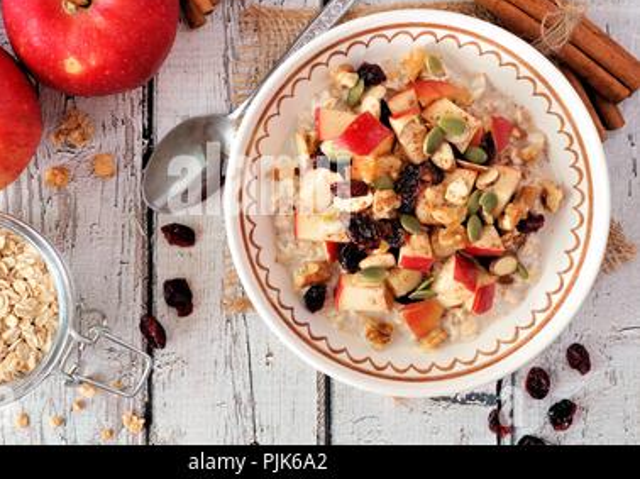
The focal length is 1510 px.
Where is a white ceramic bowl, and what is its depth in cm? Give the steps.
Location: (557, 237)
Endpoints: (358, 386), (490, 24)
Size in pixels = √((490 - 358)² + (386 - 24)²) = 385 px
True size ≈ 17.1 cm
Depth = focal length · true size / size in pixels = 1510 · 17.1 / 385 = 67.1 cm
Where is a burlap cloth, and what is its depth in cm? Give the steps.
Location: (270, 49)
Endpoints: (236, 49), (632, 256)
Size in pixels = √((632 - 236)² + (256 - 49)²) = 447 px
True size ≈ 21.0 cm
Depth = focal length · true size / size in pixels = 1510 · 21.0 / 447 = 70.9 cm
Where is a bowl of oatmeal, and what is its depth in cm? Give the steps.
Location: (419, 203)
Endpoints: (385, 393), (452, 14)
Size in pixels = √((452 - 385)² + (393 - 14)²) = 385 px
True size ≈ 17.1 cm
Depth = focal length · true size / size in pixels = 1510 · 17.1 / 385 = 67.1 cm
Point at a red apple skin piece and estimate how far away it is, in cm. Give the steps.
Location: (366, 136)
Endpoints: (336, 141), (393, 132)
Size in pixels = √((393 - 336)² + (141 - 132)²) = 58 px
True size ≈ 2.5 cm
Depth = focal length · true size / size in pixels = 1510 · 2.5 / 58 = 65.1 cm
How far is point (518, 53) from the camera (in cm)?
66.4
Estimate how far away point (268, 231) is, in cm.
68.1
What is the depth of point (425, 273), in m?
0.670
